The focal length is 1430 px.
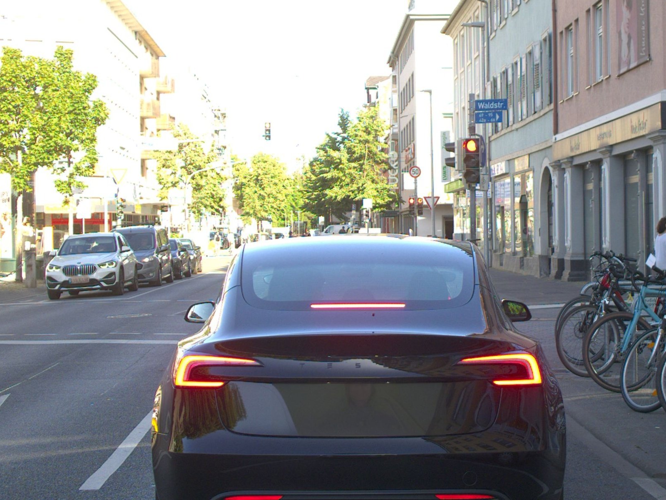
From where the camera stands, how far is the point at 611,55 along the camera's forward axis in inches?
1341

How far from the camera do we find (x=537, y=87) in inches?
1776

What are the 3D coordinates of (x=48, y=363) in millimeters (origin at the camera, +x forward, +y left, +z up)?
(16215, 3229, -1282)

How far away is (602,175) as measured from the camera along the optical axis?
3715 centimetres

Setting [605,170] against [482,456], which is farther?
[605,170]

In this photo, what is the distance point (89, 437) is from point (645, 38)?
71.6ft

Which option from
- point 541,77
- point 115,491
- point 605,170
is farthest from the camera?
point 541,77

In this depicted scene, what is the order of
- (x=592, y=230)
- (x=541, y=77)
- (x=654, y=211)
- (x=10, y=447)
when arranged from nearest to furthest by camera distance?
(x=10, y=447), (x=654, y=211), (x=592, y=230), (x=541, y=77)

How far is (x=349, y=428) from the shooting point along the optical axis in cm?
569

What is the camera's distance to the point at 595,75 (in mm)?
35591

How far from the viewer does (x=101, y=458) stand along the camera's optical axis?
30.9 feet

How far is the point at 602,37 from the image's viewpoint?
34913 millimetres

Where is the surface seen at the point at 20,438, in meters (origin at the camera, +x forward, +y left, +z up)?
(10.34, 2.26, -1.35)

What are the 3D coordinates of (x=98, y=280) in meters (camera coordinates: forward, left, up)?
(34.36, 5.63, -0.73)

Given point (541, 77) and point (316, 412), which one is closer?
point (316, 412)

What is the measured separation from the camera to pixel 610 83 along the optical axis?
1334 inches

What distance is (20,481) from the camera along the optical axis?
8616 mm

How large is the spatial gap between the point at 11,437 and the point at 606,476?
4.30 metres

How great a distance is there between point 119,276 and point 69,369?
1945 cm

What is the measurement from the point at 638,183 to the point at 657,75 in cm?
392

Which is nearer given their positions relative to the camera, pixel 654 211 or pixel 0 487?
pixel 0 487

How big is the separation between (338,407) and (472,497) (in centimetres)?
64

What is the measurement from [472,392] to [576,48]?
34.0m
